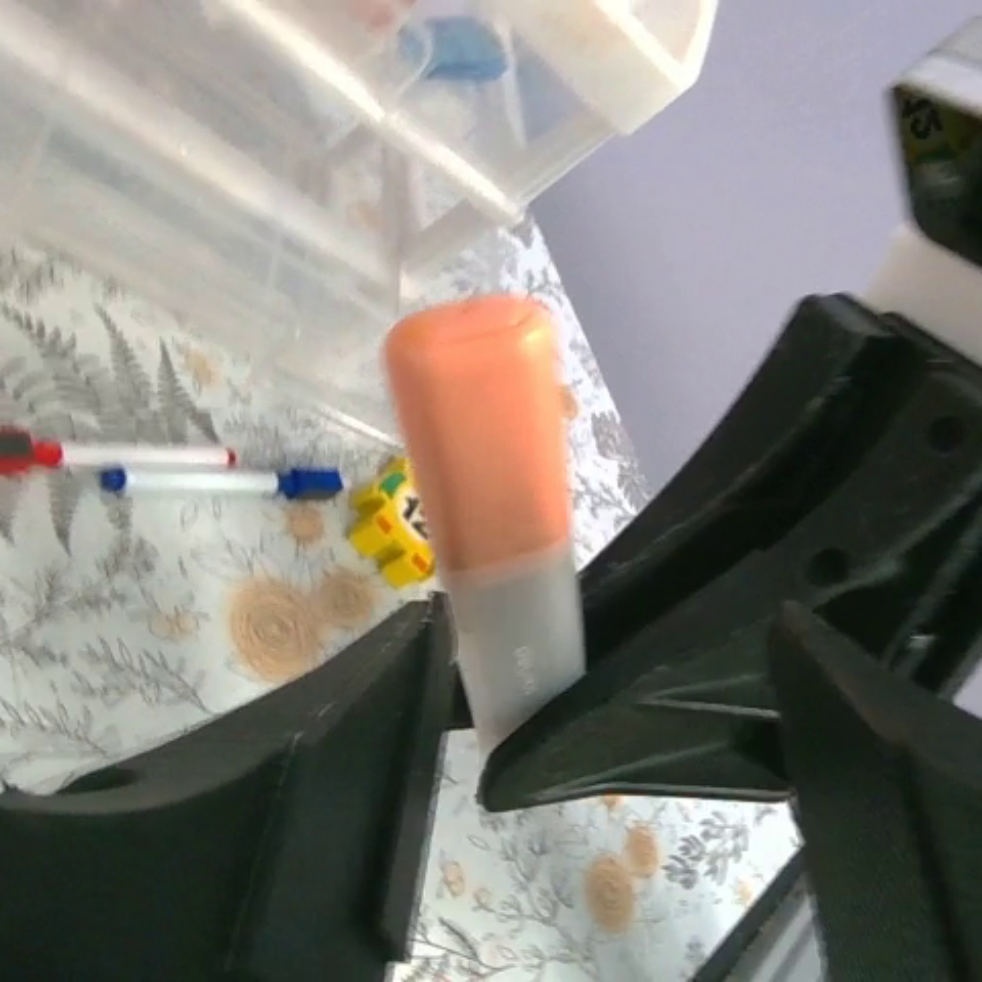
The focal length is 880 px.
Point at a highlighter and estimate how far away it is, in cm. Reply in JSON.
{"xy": [473, 387], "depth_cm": 12.2}
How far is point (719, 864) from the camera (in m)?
0.540
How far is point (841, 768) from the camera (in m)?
0.100
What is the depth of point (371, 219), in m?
0.403
